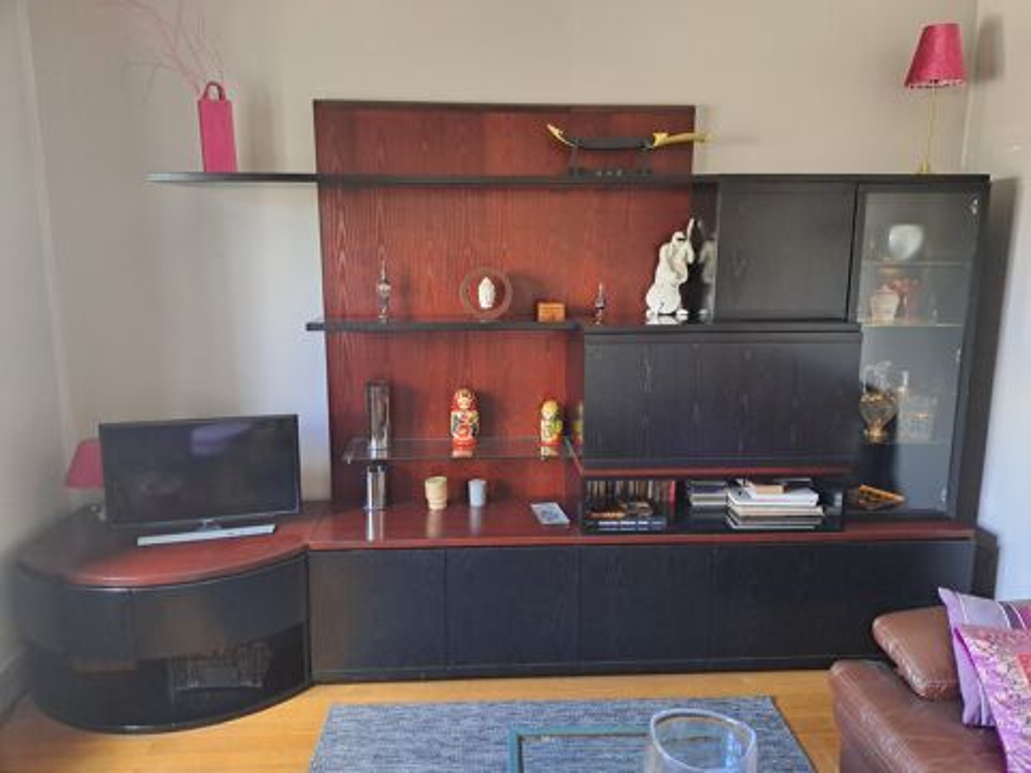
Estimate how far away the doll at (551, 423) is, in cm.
308.7
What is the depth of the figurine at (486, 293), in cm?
296.7
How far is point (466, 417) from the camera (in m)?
3.030
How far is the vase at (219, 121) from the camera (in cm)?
291.7
